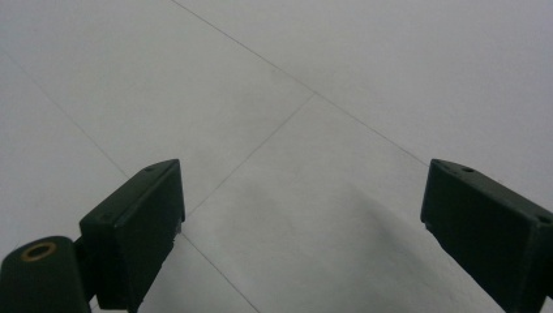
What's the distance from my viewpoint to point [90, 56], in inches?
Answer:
6.3 in
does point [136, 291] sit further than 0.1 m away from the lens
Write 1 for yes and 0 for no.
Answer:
0
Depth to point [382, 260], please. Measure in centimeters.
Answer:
11.1 cm
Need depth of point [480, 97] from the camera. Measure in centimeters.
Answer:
14.7 cm
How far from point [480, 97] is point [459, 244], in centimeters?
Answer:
11.0 cm
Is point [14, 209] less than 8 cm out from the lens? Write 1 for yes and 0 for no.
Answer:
0
